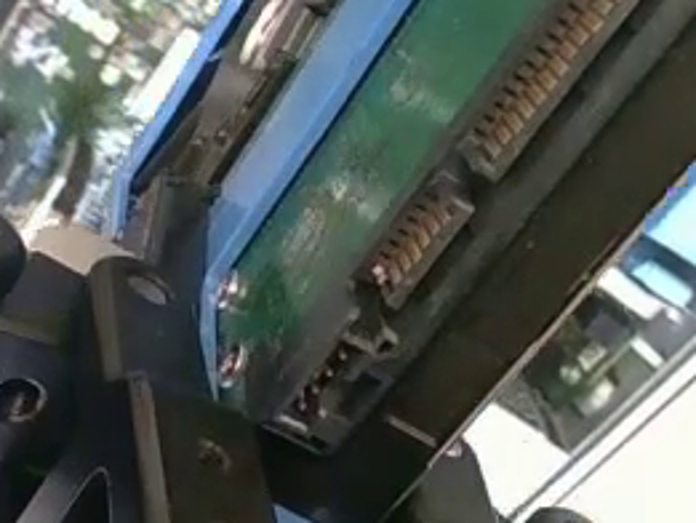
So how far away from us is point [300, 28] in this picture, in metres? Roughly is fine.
Looks like 0.15 m.

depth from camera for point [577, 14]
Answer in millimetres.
99 mm.

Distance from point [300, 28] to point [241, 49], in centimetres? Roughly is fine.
About 2 cm, straight-line.

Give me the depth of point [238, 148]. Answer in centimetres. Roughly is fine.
About 15 cm from the camera.

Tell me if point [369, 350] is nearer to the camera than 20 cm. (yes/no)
yes

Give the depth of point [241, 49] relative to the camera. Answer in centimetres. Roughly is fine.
Around 16 cm.

